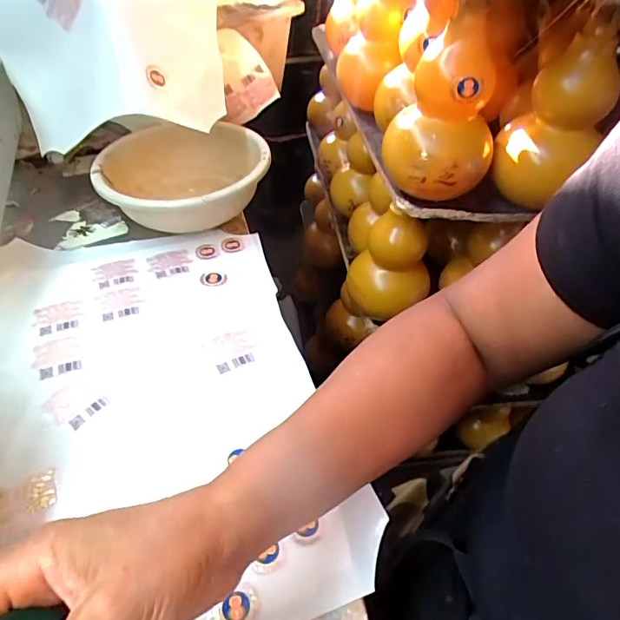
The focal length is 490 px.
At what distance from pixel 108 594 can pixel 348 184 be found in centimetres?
64.5

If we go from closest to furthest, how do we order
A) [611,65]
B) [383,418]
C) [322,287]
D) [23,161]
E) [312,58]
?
[383,418], [611,65], [23,161], [322,287], [312,58]

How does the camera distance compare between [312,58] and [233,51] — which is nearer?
[233,51]

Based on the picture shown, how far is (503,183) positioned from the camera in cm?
47.2

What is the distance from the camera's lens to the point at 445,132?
0.432 metres

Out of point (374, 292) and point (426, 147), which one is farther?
point (374, 292)

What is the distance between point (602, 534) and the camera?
18.2 centimetres

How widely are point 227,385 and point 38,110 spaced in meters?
0.385

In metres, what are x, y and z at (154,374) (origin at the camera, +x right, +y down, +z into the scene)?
(-0.132, 0.055, 0.418)

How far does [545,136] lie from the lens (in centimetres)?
44.7

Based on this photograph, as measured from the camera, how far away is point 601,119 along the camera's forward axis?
428mm

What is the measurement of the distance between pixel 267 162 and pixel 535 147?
0.270m

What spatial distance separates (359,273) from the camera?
59.2 centimetres

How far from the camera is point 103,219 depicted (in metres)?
0.579

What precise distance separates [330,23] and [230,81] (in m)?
0.224

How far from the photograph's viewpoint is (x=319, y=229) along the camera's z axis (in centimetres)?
93.1

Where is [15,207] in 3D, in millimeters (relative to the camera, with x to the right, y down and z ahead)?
(-354, -124, 592)

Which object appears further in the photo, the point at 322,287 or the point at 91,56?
the point at 322,287

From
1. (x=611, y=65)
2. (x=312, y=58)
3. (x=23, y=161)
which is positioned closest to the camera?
(x=611, y=65)

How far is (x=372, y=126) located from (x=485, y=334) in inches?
14.41

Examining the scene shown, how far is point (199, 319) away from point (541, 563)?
341 mm

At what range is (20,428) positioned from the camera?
38.3 cm

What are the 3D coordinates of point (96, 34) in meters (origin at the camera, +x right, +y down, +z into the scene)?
(-0.213, -0.275, 0.492)
